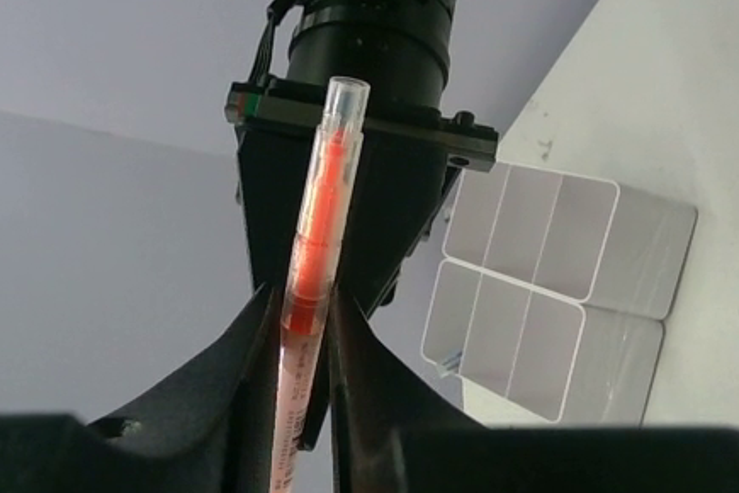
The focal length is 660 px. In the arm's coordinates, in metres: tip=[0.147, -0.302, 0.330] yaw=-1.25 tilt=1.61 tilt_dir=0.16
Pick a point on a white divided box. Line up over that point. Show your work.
White divided box: pixel (561, 267)
Where the gripper would land: (302, 327)
Gap right in the image ≈ -0.189 m (measured in the arm's xy plane; from this camera angle, the point appears right of the landing spot)
Gap up in the image ≈ 0.287 m
Image right, in the arm's axes = (cos(yaw), sin(yaw)) = (cos(-1.25), sin(-1.25)) = (0.315, -0.949)
Image up, in the arm's axes = (-sin(yaw), cos(yaw)) = (0.949, 0.315)
Move = gap right × image right + gap up × image up = -0.189 × (0.315, -0.949) + 0.287 × (0.949, 0.315) = (0.213, 0.270) m
Goal = tip + move = (0.147, -0.302) + (0.213, 0.270) = (0.360, -0.032) m
Length of the move = √(0.213² + 0.270²) = 0.344 m
Lined up before the move (within 0.02 m)? 0.344 ≥ 0.02, so no
